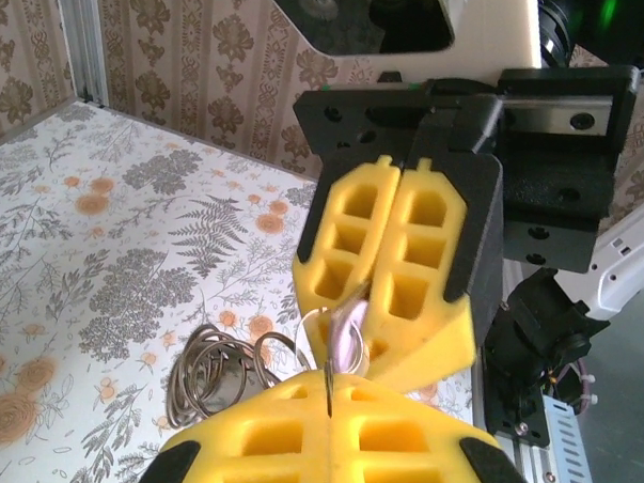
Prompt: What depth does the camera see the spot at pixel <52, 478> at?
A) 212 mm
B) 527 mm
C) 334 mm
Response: C) 334 mm

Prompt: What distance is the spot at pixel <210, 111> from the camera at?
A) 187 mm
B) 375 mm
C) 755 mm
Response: C) 755 mm

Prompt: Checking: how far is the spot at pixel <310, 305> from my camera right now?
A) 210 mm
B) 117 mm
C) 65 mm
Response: B) 117 mm

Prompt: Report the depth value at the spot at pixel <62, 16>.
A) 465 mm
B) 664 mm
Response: B) 664 mm

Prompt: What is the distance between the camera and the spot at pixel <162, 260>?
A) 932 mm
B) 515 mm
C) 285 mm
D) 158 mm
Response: B) 515 mm

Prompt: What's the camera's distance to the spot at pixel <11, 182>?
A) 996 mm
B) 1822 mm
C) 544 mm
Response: C) 544 mm

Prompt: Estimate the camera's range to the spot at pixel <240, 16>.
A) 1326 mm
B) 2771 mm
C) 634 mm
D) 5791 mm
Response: C) 634 mm

